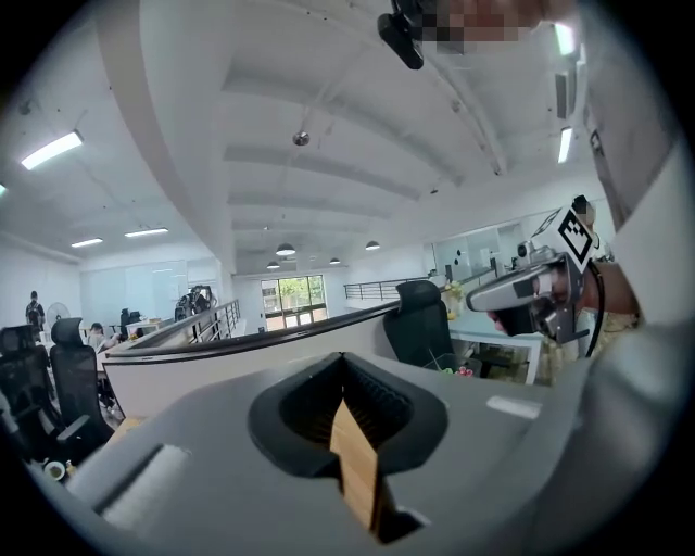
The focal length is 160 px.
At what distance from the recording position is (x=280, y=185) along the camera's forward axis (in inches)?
144.41

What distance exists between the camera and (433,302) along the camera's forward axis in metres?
0.964

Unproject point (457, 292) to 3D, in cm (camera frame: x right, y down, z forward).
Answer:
(103.4, 15.4, 133.3)

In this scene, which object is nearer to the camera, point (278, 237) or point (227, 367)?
point (227, 367)

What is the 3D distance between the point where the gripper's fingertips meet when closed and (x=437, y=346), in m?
1.031

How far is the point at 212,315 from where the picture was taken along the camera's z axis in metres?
2.416

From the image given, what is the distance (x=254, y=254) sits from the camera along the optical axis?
6.926 metres

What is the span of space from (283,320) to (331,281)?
2.875 meters

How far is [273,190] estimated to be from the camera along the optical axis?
12.543 ft

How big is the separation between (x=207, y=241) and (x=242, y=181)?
5.782 feet

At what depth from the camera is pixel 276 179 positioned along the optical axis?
341.1cm

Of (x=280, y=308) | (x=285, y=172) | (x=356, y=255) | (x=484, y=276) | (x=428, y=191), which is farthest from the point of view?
(x=356, y=255)

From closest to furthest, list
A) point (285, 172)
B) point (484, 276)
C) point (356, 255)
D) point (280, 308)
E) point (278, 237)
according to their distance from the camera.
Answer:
1. point (484, 276)
2. point (285, 172)
3. point (278, 237)
4. point (280, 308)
5. point (356, 255)

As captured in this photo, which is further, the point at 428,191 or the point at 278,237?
the point at 278,237

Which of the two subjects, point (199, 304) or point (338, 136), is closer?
point (338, 136)

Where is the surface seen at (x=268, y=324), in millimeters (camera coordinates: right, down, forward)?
(-3530, 2216, 6954)

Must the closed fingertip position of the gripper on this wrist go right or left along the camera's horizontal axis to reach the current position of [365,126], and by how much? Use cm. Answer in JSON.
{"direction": "right", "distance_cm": 30.5}

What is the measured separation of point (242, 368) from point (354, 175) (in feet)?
14.307

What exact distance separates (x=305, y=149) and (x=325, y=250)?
5.056 meters

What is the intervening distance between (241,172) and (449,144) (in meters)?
4.533

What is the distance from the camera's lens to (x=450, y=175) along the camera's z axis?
366.0cm

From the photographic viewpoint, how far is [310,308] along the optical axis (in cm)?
741.5

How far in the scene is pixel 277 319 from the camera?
7084mm

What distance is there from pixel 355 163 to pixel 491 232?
15.822 feet

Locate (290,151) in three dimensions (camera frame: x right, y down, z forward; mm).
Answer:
(-1092, -2478, 2691)

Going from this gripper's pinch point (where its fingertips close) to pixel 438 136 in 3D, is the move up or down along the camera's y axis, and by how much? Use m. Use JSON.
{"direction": "up", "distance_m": 2.848}

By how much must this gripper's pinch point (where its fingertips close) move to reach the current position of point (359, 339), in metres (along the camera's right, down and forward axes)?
(0.069, 0.287, 0.730)
